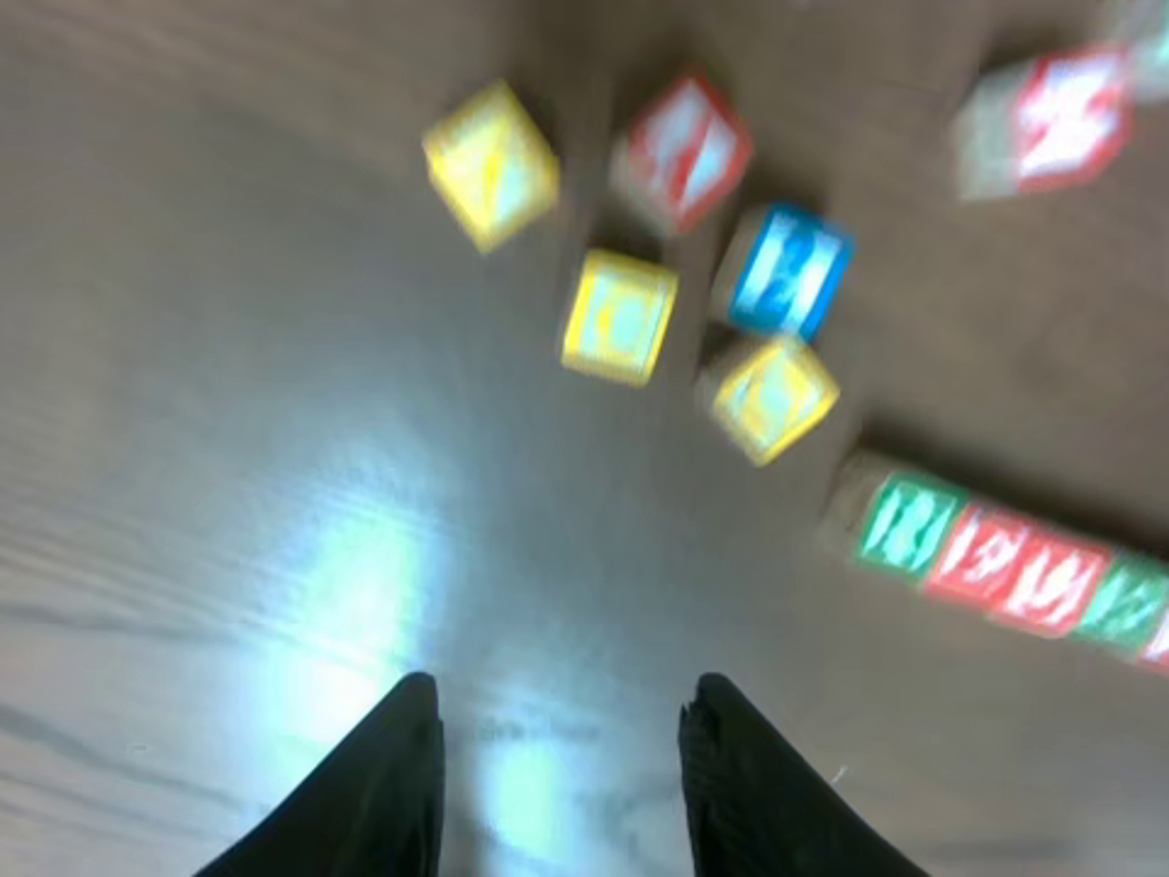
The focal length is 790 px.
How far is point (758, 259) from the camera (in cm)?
24.4
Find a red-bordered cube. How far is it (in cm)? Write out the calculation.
Position in the image: (1063, 563)
Opposite edges: (1029, 629), (1073, 539)
Size in pixels = √((1073 − 1029)² + (629 − 539)²) = 100 px
Physical size ≈ 3.5 cm
Depth = focal length × physical size / size in pixels = 790 × 3.5 / 100 = 27.6 cm
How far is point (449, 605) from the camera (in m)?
0.296
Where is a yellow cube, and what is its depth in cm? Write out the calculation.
Position in the image: (488, 154)
Opposite edges: (444, 198), (539, 135)
Size in pixels = √((539 − 444)² + (198 − 135)²) = 114 px
Physical size ≈ 3.3 cm
Depth = focal length × physical size / size in pixels = 790 × 3.3 / 114 = 22.9 cm
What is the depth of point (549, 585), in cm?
29.7
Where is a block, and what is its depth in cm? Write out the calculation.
Position in the image: (624, 303)
Opposite edges: (574, 305), (662, 331)
Size in pixels = √((662 − 574)² + (331 − 305)²) = 92 px
Physical size ≈ 2.9 cm
Depth = focal length × physical size / size in pixels = 790 × 2.9 / 92 = 24.9 cm
